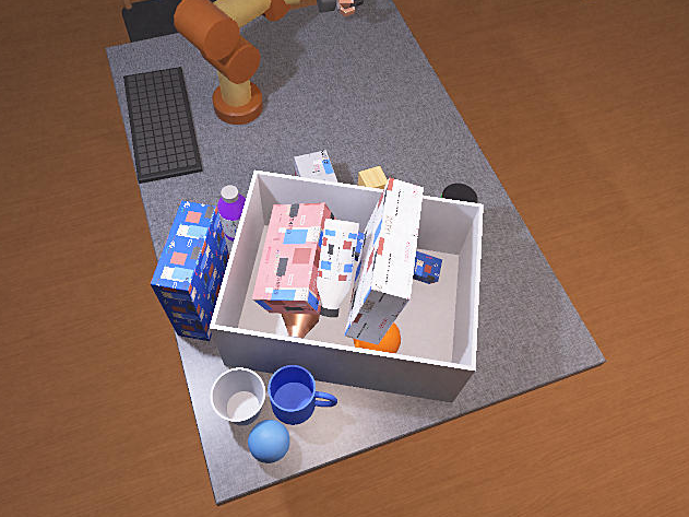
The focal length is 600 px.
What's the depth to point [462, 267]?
around 1104 mm

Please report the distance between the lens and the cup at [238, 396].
around 1013 mm

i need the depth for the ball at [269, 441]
around 919 mm

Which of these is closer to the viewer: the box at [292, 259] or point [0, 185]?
the box at [292, 259]

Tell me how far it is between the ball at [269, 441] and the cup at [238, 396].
around 123 mm

